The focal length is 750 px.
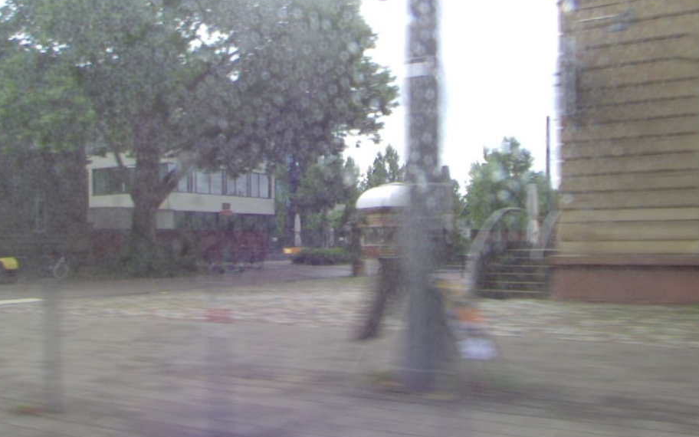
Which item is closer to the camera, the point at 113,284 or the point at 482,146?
the point at 113,284

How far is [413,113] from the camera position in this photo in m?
6.96

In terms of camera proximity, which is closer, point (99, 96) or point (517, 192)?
point (99, 96)

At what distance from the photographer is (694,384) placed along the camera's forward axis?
24.0 feet

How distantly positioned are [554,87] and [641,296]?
13.0 ft

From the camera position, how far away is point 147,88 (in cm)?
2690

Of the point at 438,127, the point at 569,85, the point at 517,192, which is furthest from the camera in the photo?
the point at 517,192

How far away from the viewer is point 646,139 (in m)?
13.8

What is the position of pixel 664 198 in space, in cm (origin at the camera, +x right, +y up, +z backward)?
(543, 33, -1359)

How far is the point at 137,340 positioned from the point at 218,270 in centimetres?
2612

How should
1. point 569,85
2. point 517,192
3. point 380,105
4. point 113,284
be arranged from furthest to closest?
point 517,192 > point 380,105 > point 113,284 > point 569,85

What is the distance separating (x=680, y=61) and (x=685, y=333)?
5.27 m

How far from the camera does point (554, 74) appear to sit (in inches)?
575

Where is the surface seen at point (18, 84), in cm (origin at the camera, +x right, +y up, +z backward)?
(-1122, 436, -2473)

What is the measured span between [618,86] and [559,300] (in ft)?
12.7

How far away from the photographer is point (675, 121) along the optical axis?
532 inches

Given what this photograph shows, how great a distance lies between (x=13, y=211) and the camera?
34.5m

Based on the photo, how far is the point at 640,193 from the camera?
45.3ft

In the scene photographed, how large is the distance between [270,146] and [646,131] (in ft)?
102

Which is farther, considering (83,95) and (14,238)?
(14,238)

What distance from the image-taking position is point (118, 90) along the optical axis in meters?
27.2

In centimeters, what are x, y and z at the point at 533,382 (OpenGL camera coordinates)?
(174, -150, -731)

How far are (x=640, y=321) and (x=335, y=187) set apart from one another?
1395 inches
